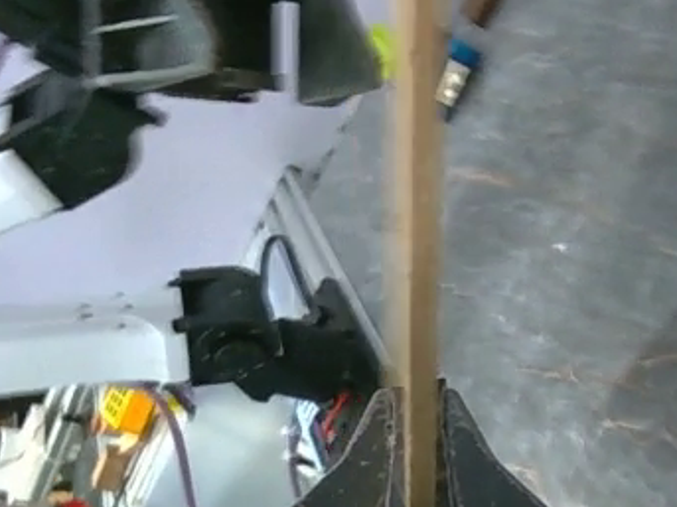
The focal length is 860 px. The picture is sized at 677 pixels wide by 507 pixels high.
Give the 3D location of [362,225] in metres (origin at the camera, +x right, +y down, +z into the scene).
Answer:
(0.023, -0.023, 0.762)

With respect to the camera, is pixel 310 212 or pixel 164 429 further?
pixel 164 429

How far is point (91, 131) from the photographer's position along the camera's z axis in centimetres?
49.9

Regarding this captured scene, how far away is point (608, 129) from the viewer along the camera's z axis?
51.2 cm

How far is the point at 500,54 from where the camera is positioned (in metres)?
0.64

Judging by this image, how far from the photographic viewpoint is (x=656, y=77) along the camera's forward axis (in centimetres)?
48.8

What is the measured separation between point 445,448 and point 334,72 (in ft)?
1.06

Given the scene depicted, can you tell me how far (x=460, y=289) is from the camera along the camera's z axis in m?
0.60

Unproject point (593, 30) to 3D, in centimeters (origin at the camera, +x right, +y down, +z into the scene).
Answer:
(16.7, -14.5, 55.1)

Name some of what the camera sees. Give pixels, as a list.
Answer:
- board [413, 129]

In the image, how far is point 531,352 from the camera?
51.6 centimetres

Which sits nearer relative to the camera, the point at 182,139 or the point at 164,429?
the point at 182,139

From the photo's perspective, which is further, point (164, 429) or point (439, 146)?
point (164, 429)

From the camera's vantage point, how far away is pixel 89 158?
1.674ft

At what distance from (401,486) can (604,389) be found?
388 millimetres

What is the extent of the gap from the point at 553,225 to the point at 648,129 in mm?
85

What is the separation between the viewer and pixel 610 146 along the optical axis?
0.51 meters

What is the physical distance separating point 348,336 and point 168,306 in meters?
0.15
